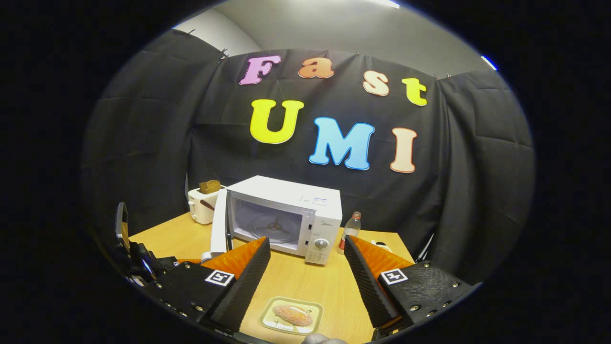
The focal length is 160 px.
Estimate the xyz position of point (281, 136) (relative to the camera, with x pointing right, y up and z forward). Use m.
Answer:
(-0.145, 0.254, 0.852)

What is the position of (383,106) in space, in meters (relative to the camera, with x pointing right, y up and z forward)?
(0.462, 0.471, 0.763)

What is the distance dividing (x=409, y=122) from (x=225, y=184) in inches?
50.43

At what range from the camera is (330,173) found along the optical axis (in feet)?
2.786

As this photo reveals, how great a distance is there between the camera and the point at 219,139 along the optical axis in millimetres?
892

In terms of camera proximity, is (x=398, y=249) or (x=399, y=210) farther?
(x=399, y=210)

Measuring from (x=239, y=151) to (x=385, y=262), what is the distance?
0.976 m

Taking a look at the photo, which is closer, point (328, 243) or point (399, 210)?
point (328, 243)

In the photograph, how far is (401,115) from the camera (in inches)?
29.45

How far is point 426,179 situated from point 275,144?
96.2 cm

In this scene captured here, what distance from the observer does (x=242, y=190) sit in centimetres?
51.4

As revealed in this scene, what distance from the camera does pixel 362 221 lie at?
83.7cm

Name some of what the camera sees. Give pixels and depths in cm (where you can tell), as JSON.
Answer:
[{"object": "bottle", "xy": [351, 232]}, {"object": "wooden table", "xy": [306, 286], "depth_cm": 35.8}, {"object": "toaster", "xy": [202, 205], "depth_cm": 53.4}, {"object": "pale tray", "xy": [268, 321]}, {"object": "food", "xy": [292, 315]}, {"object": "microwave oven", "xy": [291, 215]}]

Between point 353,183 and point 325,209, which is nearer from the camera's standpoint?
point 325,209

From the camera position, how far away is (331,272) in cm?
43.3

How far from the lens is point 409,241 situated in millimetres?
749

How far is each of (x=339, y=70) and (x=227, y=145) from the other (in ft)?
3.070

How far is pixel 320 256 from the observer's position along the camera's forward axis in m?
0.445
